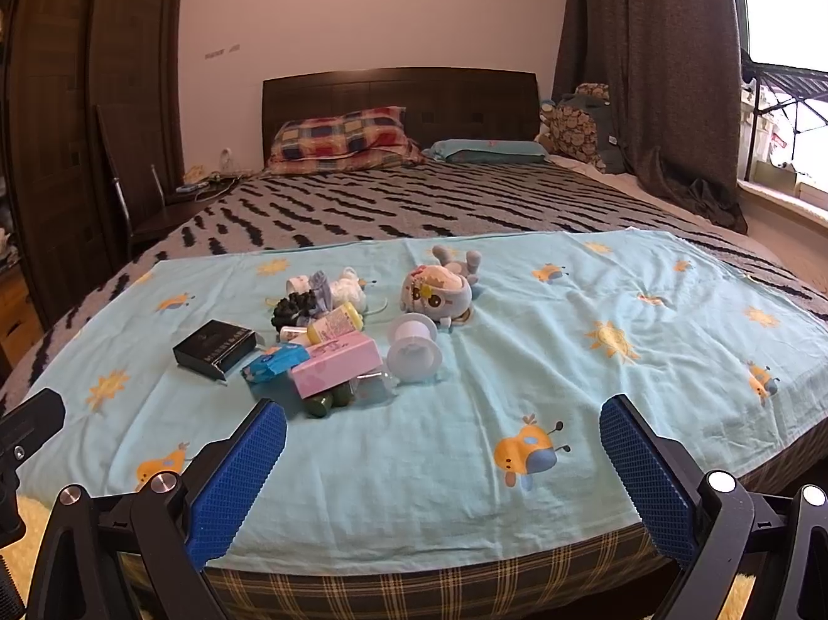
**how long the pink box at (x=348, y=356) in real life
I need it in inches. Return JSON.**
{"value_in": 2.9}

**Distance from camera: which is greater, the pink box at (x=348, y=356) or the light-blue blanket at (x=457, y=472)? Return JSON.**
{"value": "pink box"}

